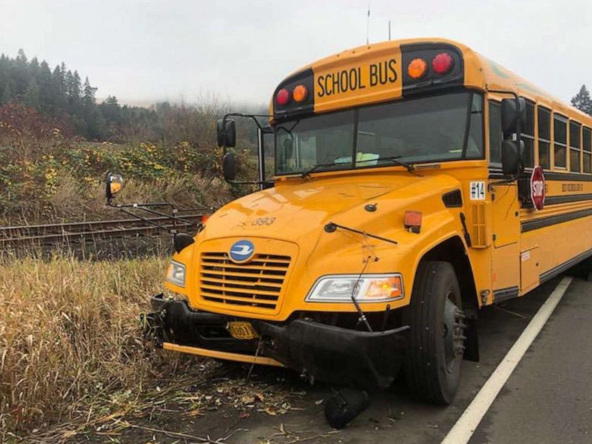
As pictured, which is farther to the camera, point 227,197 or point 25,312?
point 227,197

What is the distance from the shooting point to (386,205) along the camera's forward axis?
10.8 feet

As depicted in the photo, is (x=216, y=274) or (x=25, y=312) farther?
(x=25, y=312)

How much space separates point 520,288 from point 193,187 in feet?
47.8

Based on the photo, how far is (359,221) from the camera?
3.13 meters

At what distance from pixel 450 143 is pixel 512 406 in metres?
1.97

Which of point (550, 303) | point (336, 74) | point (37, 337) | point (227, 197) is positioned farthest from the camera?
point (227, 197)

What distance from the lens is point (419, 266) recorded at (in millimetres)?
3327

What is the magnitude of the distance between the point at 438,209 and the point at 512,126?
889 millimetres

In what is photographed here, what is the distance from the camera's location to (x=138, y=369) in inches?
151

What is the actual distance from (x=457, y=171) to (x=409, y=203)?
870mm

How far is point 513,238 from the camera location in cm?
458

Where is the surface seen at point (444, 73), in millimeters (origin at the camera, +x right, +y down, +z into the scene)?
(1161, -1166, 3988)

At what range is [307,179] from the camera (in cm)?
472

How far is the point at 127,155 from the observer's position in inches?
686

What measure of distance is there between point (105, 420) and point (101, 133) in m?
30.8

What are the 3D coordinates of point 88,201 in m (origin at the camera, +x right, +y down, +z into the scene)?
(-5.68, -0.57, 13.95)

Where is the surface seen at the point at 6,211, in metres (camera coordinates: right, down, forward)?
(-6.93, -0.24, 12.21)

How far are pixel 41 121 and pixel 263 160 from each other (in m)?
13.4

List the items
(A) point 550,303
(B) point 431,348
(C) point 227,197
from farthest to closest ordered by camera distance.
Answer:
(C) point 227,197
(A) point 550,303
(B) point 431,348

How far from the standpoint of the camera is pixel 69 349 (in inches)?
147

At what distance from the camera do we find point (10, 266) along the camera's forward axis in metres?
5.35

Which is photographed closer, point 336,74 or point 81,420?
point 81,420
